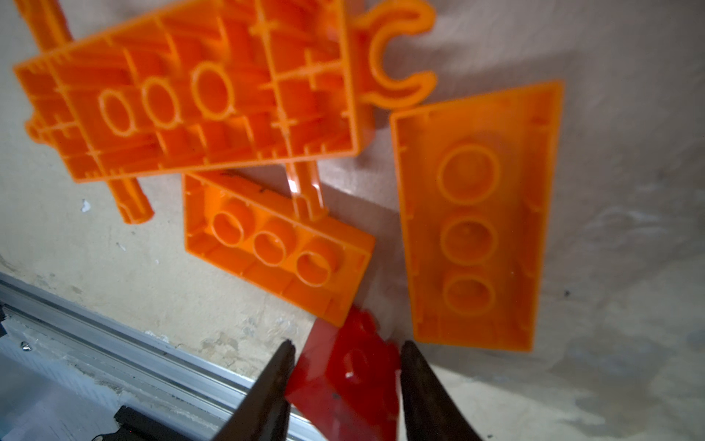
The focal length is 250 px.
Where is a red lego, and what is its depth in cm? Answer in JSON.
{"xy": [341, 388], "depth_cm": 7.4}
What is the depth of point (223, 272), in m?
0.11
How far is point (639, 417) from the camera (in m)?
0.08
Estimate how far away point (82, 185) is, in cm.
11.7
